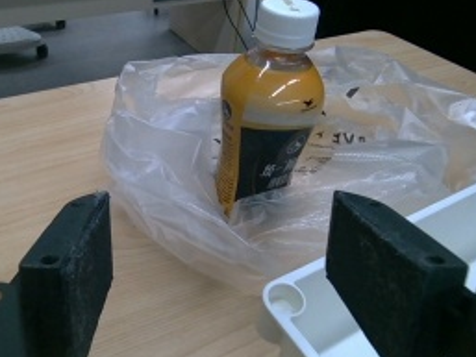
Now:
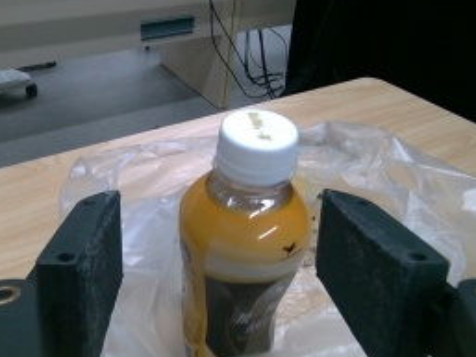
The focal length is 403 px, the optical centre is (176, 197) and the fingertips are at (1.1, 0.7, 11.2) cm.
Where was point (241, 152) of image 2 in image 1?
[275, 18]
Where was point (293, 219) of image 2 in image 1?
[311, 80]
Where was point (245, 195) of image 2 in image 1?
[276, 56]
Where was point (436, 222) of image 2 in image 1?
[425, 133]
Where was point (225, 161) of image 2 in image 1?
[261, 29]
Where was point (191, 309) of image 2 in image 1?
[225, 169]
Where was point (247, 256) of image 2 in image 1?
[276, 106]
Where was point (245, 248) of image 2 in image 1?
[275, 99]
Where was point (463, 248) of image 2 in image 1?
[448, 153]
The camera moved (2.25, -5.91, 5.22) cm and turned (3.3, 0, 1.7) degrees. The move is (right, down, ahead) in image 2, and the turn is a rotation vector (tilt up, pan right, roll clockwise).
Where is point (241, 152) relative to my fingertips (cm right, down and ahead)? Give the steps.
Same point in image 1: (275, 18)
Lens distortion: small
Corrected for the turn = (275, 18) rotated by (-3.3, 0, -1.7) degrees = (268, 42)
Parallax in y = 42 − 152 = -110 px
Pixels from centre = 42 − 197 = -155 px
Depth = (focal length × move down − pixels from centre × move ahead) / parallax = (403 × (-5.91) − (-155) × 5.22) / (-110) = (-2381.73 − (-809.1)) / (-110) = -1572.63 / (-110) = 14.3 cm
Right of the camera = (x − centre x) × depth / focal length = (241 − 176) × 14.3 / 403 = 2.3 cm
Down from the camera = (y − centre y) × depth / focal length = (152 − 197) × 14.3 / 403 = -1.6 cm
Offset = (right, down, depth) − fingertips = (2.3, -1.6, 14.3) − (1.1, 0.7, 11.2) = (1.2, -2.3, 3.1) cm
If I closed now, would that point be between the fingertips? no
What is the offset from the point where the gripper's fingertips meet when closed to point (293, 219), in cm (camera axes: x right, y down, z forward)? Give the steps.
Same point in image 1: (311, 80)
Lens distortion: small
Corrected for the turn = (311, 80) rotated by (-3.3, 0, -1.7) degrees = (306, 101)
Parallax in y = 101 − 219 = -118 px
Pixels from centre = 101 − 197 = -96 px
Depth = (focal length × move down − pixels from centre × move ahead) / parallax = (403 × (-5.91) − (-96) × 5.22) / (-118) = (-2381.73 − (-501.12)) / (-118) = -1880.61 / (-118) = 15.9 cm
Right of the camera = (x − centre x) × depth / focal length = (293 − 176) × 15.9 / 403 = 4.6 cm
Down from the camera = (y − centre y) × depth / focal length = (219 − 197) × 15.9 / 403 = 0.9 cm
Offset = (right, down, depth) − fingertips = (4.6, 0.9, 15.9) − (1.1, 0.7, 11.2) = (3.5, 0.2, 4.7) cm
If I closed now, would that point be between the fingertips? no
